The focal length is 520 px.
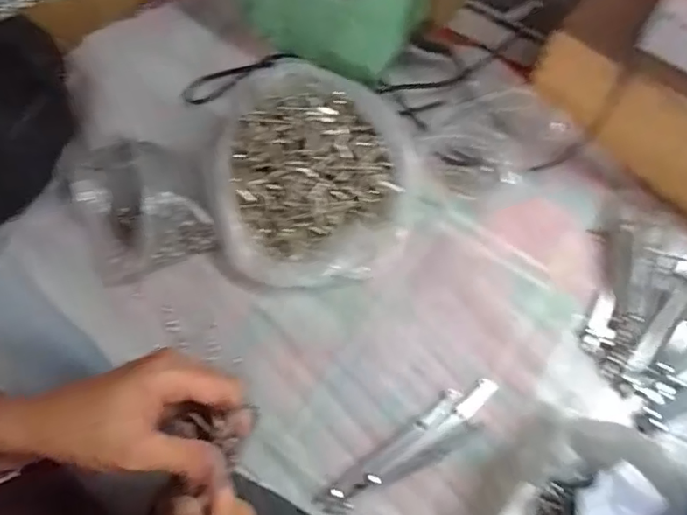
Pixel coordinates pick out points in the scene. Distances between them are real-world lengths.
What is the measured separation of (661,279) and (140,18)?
0.53 m

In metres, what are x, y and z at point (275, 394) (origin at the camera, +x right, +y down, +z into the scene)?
(-0.052, 0.104, 0.404)

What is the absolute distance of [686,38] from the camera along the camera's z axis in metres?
0.35

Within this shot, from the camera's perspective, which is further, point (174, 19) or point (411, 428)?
point (174, 19)

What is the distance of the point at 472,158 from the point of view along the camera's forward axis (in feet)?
1.50

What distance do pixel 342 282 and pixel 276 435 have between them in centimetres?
12.5

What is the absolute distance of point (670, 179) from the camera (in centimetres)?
42.6

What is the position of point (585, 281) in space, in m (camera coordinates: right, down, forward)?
(0.200, 0.020, 0.427)

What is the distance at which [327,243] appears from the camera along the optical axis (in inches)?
16.49

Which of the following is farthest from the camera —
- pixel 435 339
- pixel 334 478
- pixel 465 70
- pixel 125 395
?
pixel 465 70

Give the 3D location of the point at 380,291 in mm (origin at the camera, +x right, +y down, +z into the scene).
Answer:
(31, 27, 427)

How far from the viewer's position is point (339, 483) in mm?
376

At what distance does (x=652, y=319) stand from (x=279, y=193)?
1.019ft

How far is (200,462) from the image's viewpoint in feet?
0.99

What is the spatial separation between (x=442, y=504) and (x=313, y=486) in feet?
0.30

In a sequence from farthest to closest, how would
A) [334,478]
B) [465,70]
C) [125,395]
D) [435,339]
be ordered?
[465,70] > [435,339] > [334,478] > [125,395]

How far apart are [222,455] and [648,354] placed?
317 millimetres

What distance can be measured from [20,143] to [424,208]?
12.95 inches

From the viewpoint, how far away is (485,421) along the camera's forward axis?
0.39 metres

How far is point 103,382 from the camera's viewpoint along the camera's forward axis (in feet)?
0.99

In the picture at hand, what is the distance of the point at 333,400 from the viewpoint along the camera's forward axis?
403mm

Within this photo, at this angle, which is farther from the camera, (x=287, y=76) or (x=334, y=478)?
(x=287, y=76)
